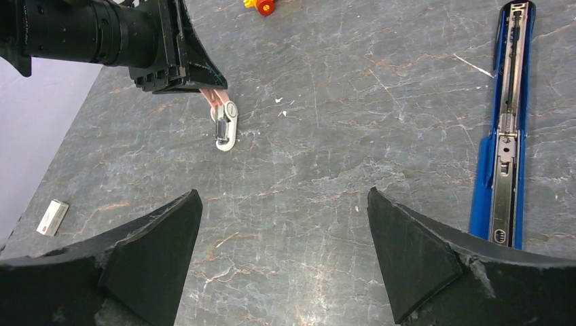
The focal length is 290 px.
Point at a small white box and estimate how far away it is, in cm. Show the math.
Pixel: (56, 210)
Endpoints: (44, 234), (61, 202)
Size in pixels = √((61 - 44)² + (234 - 202)²) = 36 px
Actual size ≈ 5.7 cm
Depth = focal length × actual size / size in pixels = 290 × 5.7 / 36 = 45.9 cm
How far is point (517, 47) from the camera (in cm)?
26.2
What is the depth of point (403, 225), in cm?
10.4
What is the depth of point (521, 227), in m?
0.228
